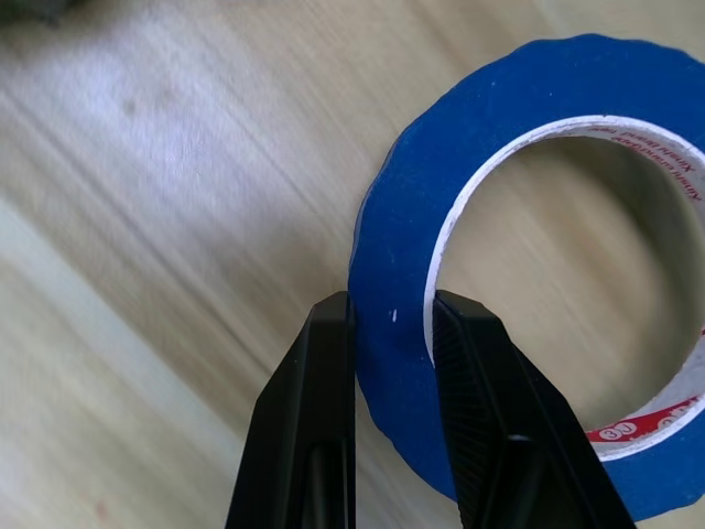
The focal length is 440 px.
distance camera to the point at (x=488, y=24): 4.9 in
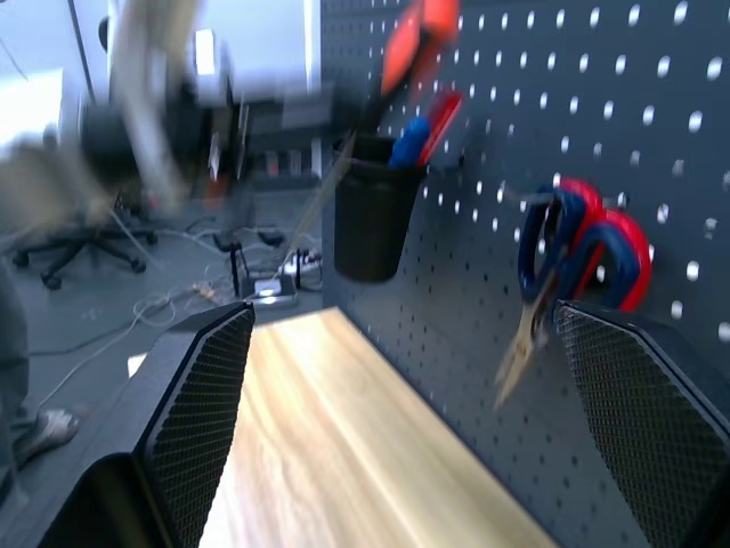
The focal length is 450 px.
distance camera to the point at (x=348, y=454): 17.2 in
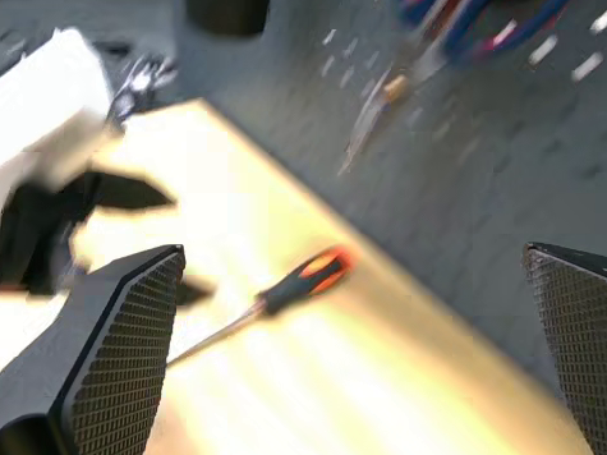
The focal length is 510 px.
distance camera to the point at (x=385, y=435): 12.1 in
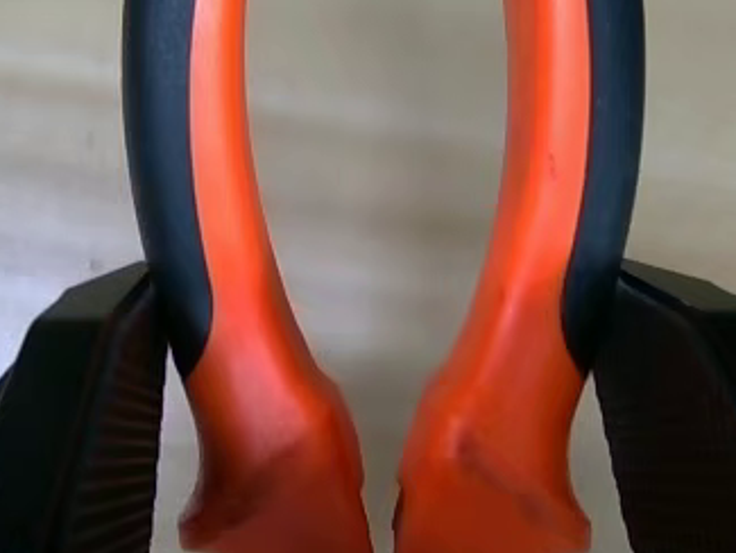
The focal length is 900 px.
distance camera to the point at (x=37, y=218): 6.6 in
